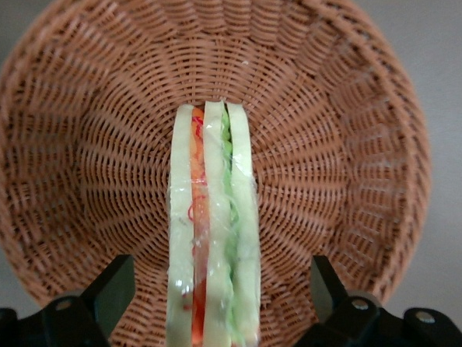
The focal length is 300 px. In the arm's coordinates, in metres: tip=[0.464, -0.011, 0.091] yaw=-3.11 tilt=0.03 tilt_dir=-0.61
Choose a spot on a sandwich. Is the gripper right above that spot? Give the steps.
Sandwich: pixel (215, 231)
Going straight down, the gripper lands at: (224, 260)
Offset right in the picture ≈ -0.004 m
Offset up in the picture ≈ 0.018 m
Picture right, in the arm's axes = (cos(yaw), sin(yaw)) = (cos(-3.11), sin(-3.11)) = (-1.000, -0.032)
Picture up, in the arm's axes = (-sin(yaw), cos(yaw)) = (0.032, -1.000)
Move = offset right × picture right + offset up × picture up = -0.004 × (-1.000, -0.032) + 0.018 × (0.032, -1.000) = (0.005, -0.018) m
Target = tip + move = (0.464, -0.011) + (0.005, -0.018) = (0.469, -0.029) m
Distance to move = √(0.005² + (-0.018)²) = 0.019 m
Lined up (within 0.02 m)? 0.019 < 0.02, so yes
